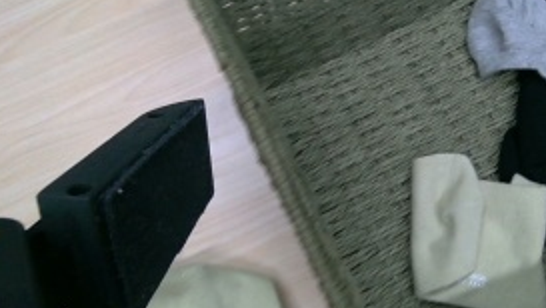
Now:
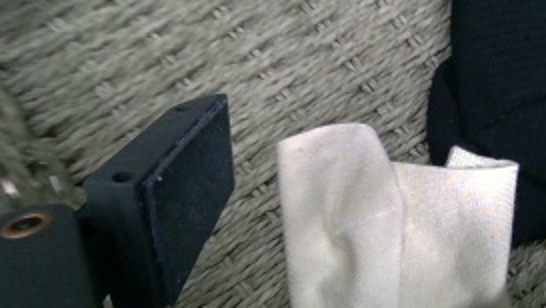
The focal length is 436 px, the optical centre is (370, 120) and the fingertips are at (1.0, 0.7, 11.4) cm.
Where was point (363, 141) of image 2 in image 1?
[463, 164]
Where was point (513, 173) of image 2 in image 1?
out of view
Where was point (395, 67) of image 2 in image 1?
[482, 127]
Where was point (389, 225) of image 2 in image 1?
[474, 211]
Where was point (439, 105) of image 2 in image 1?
[506, 151]
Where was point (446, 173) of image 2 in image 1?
[509, 188]
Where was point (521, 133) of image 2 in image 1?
out of view
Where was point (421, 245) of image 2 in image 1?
[492, 228]
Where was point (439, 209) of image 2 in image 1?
[504, 209]
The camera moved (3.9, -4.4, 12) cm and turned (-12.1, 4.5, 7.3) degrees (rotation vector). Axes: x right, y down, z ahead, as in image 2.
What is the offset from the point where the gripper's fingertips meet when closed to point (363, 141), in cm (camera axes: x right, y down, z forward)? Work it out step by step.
In image 1: (463, 164)
Lens distortion: small
Without the rotation = (463, 164) rotated by (12.1, -4.5, -7.3) degrees = (427, 62)
Disparity in y = 62 − 141 = -79 px
Pixels from centre = 62 − 120 = -58 px
Depth = (focal length × move down − pixels from centre × move ahead) ÷ disparity = (436 × (-4.4) − (-58) × 12) ÷ (-79) = (-1918.4 − (-696)) ÷ (-79) = -1222.4 ÷ (-79) = 15.5 cm
Right of the camera = (x − centre x) × depth ÷ focal length = (363 − 370) × 15.5 ÷ 436 = -0.2 cm
Down from the camera = (y − centre y) × depth ÷ focal length = (141 − 120) × 15.5 ÷ 436 = 0.7 cm
Offset = (right, down, depth) − fingertips = (-0.2, 0.7, 15.5) − (1.0, 0.7, 11.4) = (-1.2, 0.0, 4.1) cm
Is that point where the fingertips would close? no
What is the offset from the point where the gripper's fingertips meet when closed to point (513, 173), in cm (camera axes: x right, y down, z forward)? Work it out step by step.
In image 1: out of view, so can't triangulate
Depth ≈ 15.1 cm
Right of the camera = (x − centre x) × depth ÷ focal length = (513 − 370) × 15.1 ÷ 436 = 5.0 cm
Down from the camera = (y − centre y) × depth ÷ focal length = (173 − 120) × 15.1 ÷ 436 = 1.8 cm
Offset = (right, down, depth) − fingertips = (5.0, 1.8, 15.1) − (1.0, 0.7, 11.4) = (4.0, 1.1, 3.7) cm
Is that point where the fingertips would close? no
